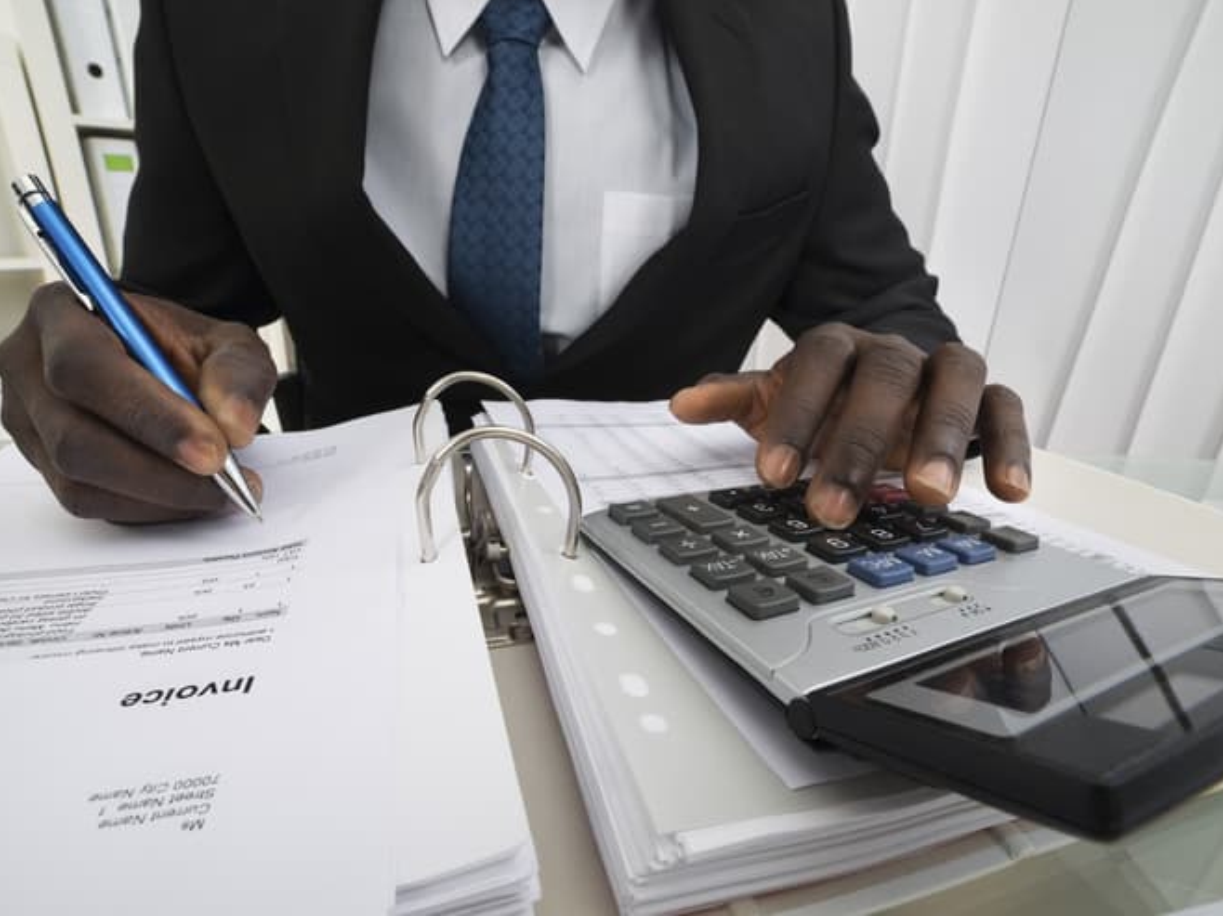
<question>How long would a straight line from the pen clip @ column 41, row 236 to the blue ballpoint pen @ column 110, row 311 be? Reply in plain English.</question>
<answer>Straight line: 32mm.</answer>
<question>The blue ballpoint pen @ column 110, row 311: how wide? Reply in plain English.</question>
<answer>It's about 10mm across.</answer>
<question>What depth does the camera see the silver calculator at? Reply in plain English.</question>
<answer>Depth: 171mm.</answer>
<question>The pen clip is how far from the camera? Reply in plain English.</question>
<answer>I'd estimate 228mm.</answer>
